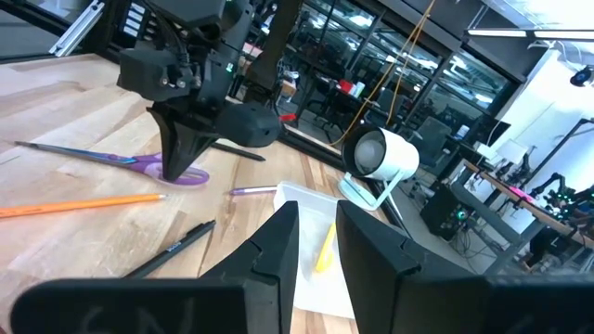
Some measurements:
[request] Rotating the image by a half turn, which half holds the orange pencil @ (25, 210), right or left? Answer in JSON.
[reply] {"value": "right"}
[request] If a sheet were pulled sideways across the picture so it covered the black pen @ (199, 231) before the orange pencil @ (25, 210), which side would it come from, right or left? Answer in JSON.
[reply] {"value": "right"}
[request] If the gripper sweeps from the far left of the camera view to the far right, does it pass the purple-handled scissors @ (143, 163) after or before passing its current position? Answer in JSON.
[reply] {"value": "before"}
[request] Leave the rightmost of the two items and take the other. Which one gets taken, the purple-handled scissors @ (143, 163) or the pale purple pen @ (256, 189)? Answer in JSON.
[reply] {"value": "the purple-handled scissors"}
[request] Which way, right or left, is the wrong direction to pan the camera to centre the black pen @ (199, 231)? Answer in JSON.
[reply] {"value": "right"}
